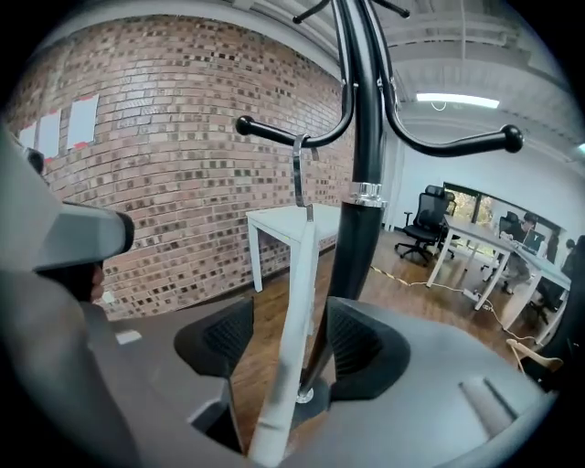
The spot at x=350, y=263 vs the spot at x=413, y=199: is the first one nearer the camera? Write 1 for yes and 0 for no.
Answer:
1
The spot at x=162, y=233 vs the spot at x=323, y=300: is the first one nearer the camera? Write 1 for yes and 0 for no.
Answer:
1
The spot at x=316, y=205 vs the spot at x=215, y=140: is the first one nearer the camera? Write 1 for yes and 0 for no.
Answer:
0
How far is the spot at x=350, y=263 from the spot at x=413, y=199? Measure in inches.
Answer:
They're about 137.6 inches apart.
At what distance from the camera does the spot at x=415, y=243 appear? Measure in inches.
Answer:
Approximately 70.7 inches.
